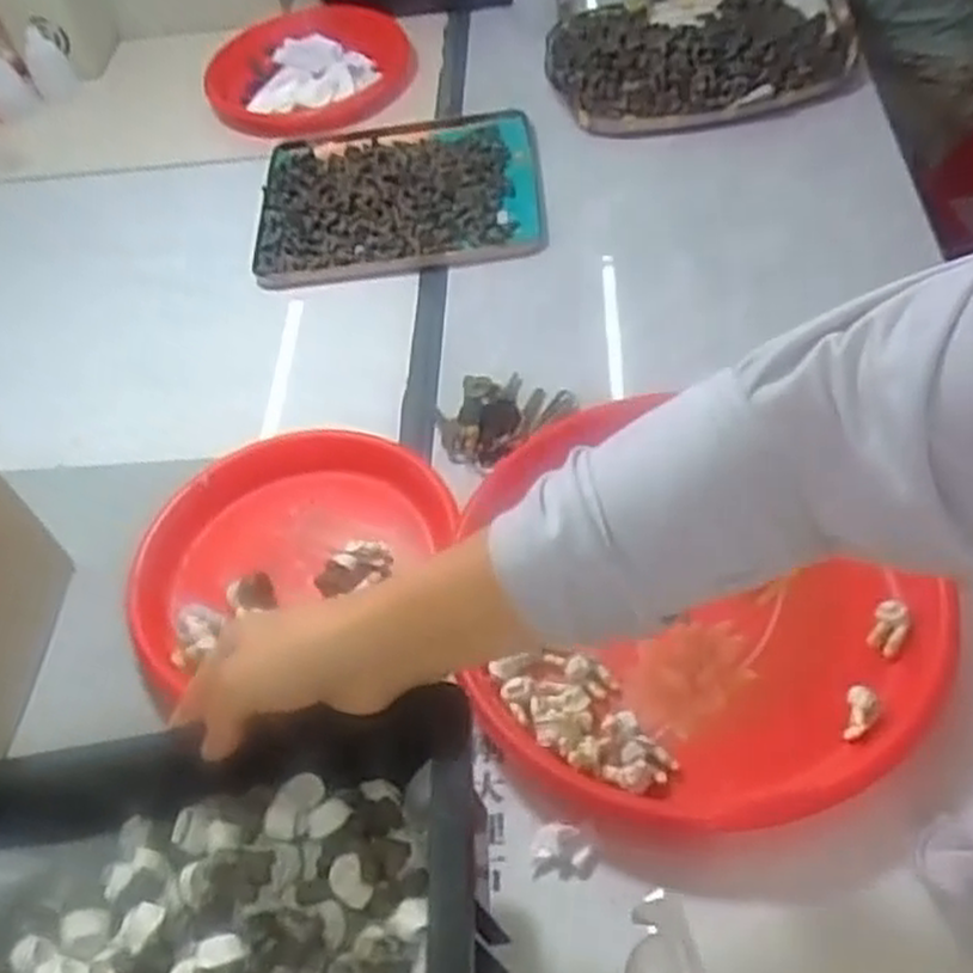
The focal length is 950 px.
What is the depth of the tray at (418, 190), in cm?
90.1
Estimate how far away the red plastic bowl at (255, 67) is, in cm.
103.0
